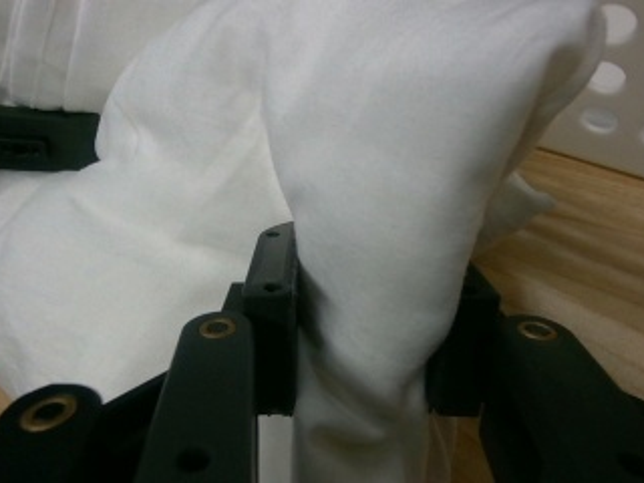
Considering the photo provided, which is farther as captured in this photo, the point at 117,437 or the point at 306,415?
the point at 306,415

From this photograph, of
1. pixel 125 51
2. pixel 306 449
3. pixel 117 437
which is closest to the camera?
pixel 117 437

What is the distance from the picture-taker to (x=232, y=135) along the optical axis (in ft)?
0.411

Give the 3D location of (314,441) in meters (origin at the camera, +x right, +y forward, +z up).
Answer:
(-0.001, 0.082, -0.037)

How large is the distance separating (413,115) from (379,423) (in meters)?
0.055

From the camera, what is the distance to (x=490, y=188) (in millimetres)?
68

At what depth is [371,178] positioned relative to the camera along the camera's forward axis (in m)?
0.076

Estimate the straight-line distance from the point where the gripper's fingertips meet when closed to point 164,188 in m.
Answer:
0.065

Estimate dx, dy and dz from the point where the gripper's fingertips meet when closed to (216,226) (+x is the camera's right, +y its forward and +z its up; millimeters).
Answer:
(-35, 12, 11)

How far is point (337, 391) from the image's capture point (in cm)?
8.4

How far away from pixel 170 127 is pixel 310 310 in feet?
0.270

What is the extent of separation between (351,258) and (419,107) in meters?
0.029

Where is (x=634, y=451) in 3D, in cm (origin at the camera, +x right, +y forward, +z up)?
(3.5, 5.0, -2.4)

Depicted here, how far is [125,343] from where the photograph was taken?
111 mm

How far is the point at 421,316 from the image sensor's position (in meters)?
0.075

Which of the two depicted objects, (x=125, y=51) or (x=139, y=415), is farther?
(x=125, y=51)

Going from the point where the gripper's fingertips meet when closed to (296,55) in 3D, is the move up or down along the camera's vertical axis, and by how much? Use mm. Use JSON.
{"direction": "up", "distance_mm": 45}

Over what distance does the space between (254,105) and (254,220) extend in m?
0.032

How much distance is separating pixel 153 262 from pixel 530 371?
0.103m

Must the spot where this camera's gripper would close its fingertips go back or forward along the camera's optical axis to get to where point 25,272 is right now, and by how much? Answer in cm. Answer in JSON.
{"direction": "forward", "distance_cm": 2.5}

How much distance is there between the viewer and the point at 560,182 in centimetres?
14.1

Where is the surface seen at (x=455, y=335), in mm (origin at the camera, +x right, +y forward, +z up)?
(24, 78, -17)

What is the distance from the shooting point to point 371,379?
0.081 metres

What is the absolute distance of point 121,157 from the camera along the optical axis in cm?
15.2

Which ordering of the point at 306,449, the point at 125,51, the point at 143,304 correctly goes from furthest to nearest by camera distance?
the point at 125,51 > the point at 143,304 > the point at 306,449

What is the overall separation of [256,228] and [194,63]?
54mm
